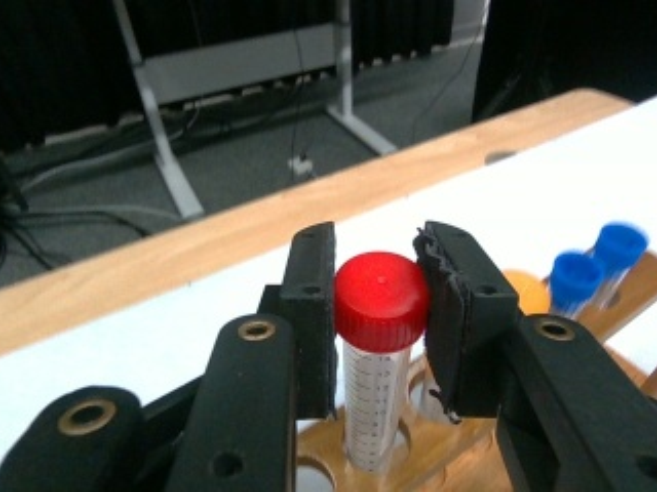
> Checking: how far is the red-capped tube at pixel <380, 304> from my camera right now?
Looks like 3.4 in.
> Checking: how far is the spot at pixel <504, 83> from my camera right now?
Looks like 55.8 in.
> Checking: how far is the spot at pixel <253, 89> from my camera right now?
Looks like 84.7 in.
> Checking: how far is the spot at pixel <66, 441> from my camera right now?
Looks like 2.1 in.
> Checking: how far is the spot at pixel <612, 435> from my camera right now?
Looks like 2.0 in.
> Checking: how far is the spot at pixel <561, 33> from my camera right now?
Looks like 48.2 in.
